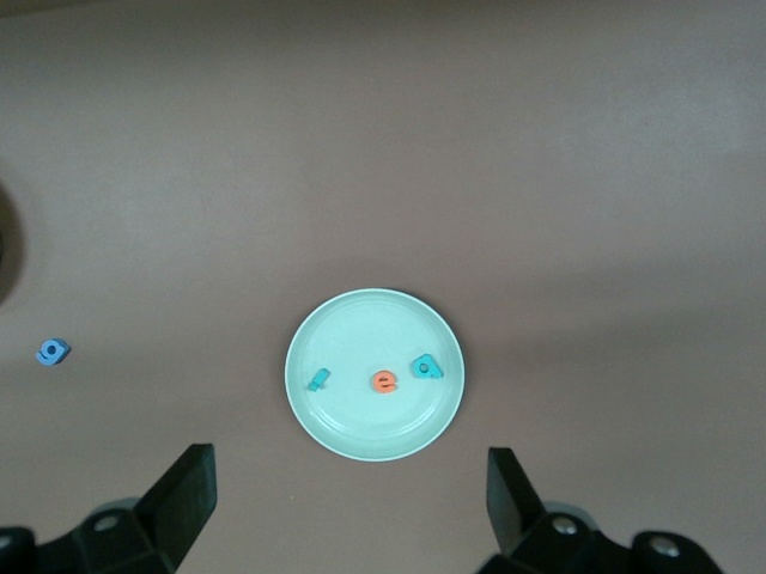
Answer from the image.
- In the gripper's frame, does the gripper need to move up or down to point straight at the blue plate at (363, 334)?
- Down.
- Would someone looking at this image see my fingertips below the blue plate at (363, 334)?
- Yes.
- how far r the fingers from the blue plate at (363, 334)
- Around 362 mm.
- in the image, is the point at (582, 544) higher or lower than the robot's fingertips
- Lower.
